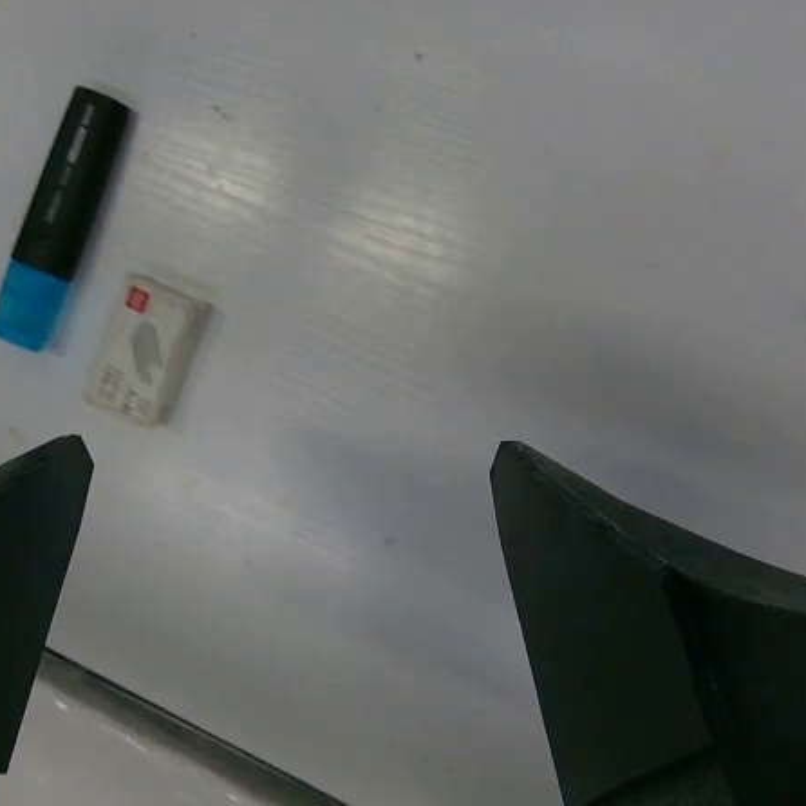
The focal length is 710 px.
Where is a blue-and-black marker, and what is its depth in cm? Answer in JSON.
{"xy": [91, 136], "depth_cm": 27.3}
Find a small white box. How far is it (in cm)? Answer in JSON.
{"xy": [156, 322], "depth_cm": 27.0}
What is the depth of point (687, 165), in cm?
23.7
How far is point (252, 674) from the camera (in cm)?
28.8
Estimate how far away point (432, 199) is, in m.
0.26
